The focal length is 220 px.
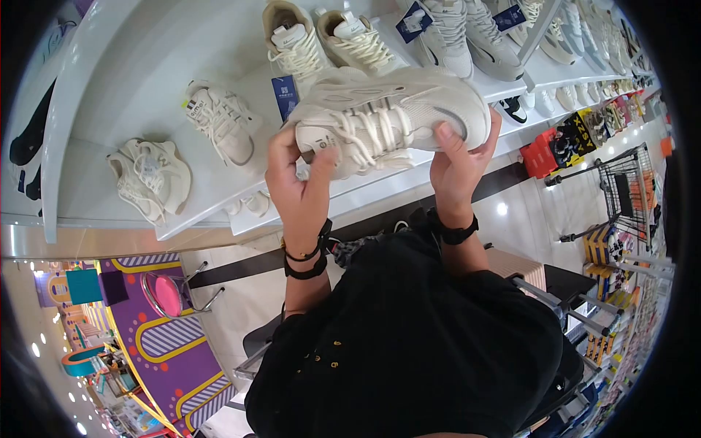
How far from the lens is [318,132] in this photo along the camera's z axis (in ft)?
0.663

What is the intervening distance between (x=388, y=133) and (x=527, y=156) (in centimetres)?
147.0

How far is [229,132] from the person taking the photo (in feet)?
1.117

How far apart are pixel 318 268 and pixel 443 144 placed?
24.6 centimetres

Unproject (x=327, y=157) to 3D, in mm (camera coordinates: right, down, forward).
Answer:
(-11, -47, 211)

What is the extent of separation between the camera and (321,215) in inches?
9.97

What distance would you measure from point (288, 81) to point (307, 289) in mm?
355

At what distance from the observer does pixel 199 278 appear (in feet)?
5.476

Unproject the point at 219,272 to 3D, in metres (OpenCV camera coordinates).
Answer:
(-1.014, 0.558, 1.653)

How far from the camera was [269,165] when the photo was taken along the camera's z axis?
214mm

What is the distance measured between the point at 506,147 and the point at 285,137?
1511mm

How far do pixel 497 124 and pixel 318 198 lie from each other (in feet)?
0.722

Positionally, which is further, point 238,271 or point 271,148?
point 238,271

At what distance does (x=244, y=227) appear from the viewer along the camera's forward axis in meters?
0.870

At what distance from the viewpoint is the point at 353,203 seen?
1.369 meters

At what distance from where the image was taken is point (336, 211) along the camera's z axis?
4.583 feet

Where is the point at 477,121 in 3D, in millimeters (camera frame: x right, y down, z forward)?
(130, -81, 172)

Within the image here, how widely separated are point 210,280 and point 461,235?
78.13 inches

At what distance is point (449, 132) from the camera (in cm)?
18.8
